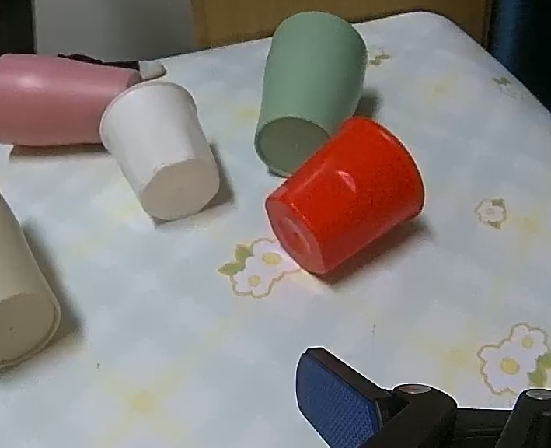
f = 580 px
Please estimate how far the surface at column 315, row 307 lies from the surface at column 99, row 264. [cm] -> My estimate is 12.5 centimeters.
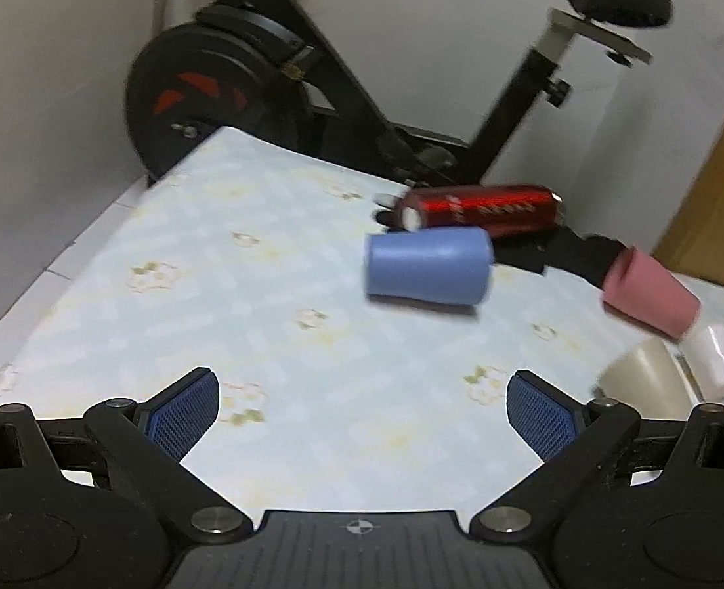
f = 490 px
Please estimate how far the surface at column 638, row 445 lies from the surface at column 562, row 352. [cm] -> My estimate is 37.3 centimeters.
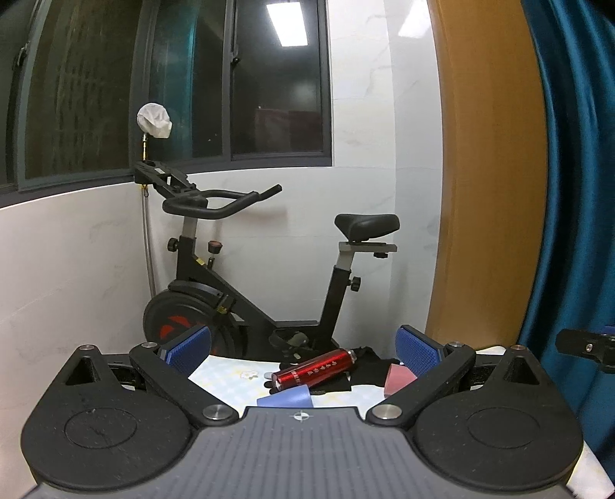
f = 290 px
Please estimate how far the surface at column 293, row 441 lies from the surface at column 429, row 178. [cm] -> My estimate is 81.6 centimeters.
